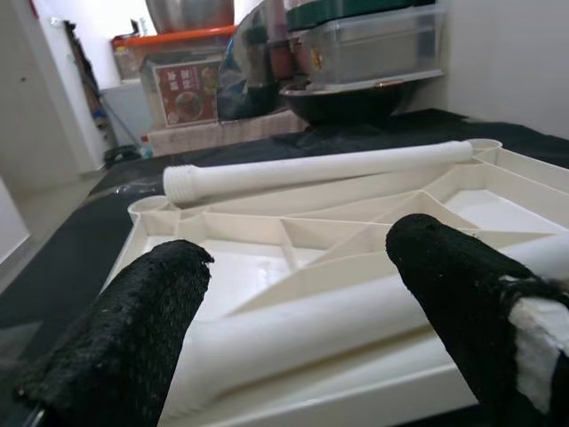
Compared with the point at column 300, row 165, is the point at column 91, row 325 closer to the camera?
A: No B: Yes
B
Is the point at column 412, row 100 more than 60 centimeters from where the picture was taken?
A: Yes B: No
A
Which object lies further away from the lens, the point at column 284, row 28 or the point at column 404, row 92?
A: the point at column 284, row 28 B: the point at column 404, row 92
A
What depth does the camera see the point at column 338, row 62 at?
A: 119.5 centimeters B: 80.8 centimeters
B
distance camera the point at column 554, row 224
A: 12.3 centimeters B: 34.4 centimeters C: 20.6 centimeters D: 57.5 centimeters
B
